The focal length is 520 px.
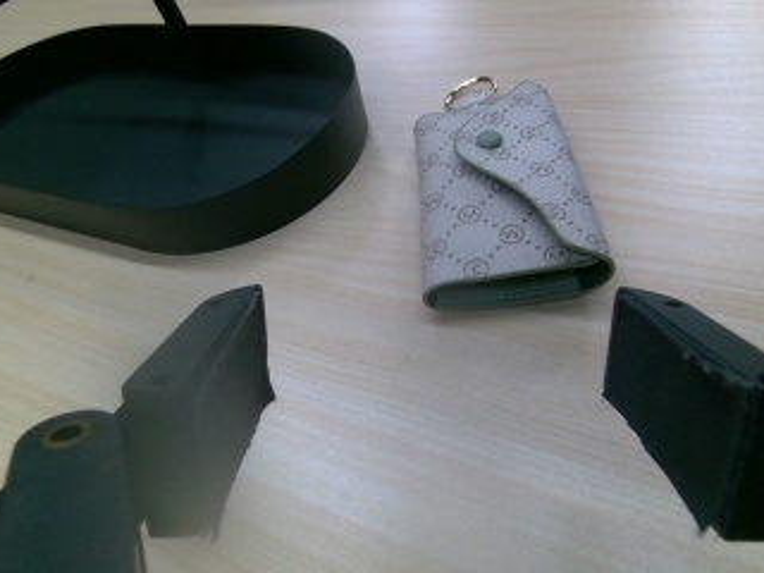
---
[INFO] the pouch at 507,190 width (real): 6.2 centimeters
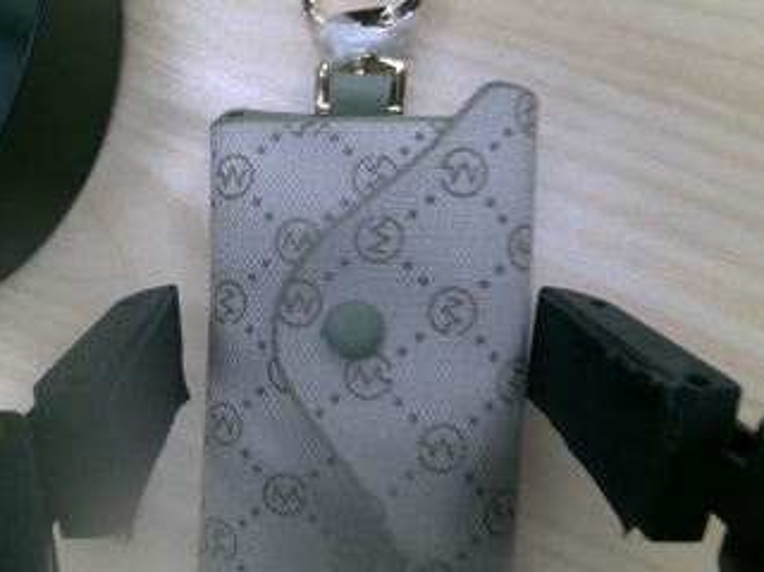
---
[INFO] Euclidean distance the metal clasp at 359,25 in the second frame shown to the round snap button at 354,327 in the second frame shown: 6.3 centimeters
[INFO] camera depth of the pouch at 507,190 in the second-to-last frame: 19.3 centimeters
